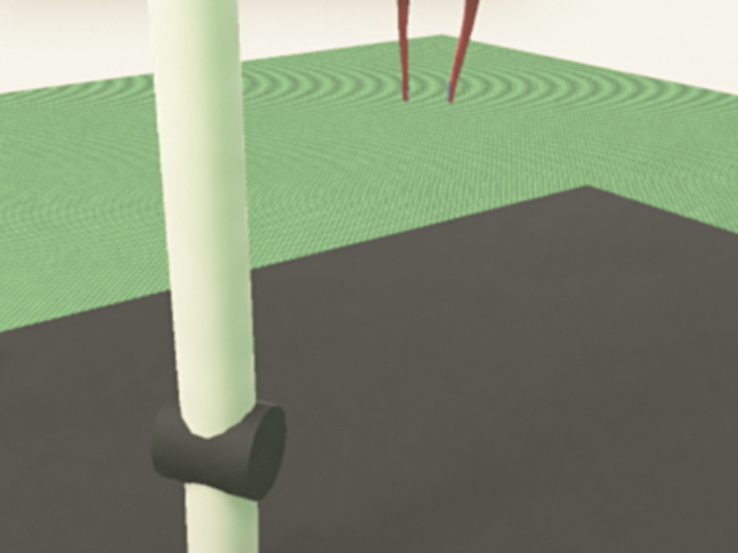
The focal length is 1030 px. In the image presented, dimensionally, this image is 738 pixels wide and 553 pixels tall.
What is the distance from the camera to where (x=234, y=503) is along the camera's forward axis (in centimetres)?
64.6

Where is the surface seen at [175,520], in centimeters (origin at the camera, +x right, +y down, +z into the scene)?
(-15.3, 19.4, 80.9)

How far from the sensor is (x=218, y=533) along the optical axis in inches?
25.65

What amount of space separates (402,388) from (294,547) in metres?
0.271

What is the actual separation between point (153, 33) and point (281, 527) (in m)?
0.434

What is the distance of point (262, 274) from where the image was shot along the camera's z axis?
1.275 m

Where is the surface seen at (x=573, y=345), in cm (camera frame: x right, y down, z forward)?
(21.5, 7.3, 112.5)

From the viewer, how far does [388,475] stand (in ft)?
2.900

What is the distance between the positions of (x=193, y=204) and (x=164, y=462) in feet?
0.584

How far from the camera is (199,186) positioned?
55.0 centimetres

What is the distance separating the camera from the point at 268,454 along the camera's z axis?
2.116ft

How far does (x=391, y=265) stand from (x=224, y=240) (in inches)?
29.77

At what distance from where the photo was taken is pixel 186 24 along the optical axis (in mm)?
511

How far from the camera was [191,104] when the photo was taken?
0.530 m

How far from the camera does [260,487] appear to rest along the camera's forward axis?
64.1cm

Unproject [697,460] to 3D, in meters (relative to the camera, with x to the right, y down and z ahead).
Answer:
(0.281, 0.159, 0.928)
